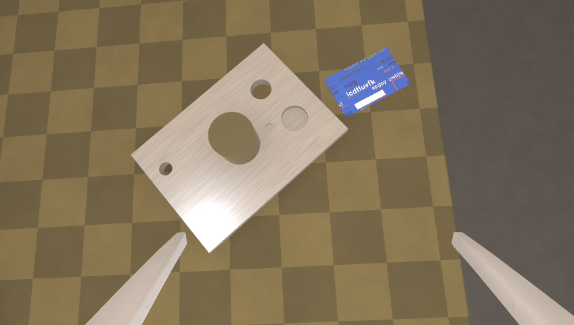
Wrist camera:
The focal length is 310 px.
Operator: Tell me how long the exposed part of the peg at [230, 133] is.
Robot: 44 millimetres
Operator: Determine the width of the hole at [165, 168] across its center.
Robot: 15 millimetres
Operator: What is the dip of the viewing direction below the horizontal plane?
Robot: 79 degrees
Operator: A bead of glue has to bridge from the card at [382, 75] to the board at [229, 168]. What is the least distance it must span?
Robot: 12 millimetres
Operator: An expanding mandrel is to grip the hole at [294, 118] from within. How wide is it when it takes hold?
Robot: 31 millimetres
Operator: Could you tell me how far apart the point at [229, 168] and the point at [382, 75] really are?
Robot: 209 millimetres
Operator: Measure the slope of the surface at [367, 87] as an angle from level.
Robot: 0 degrees
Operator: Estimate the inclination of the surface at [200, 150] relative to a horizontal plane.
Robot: 0 degrees
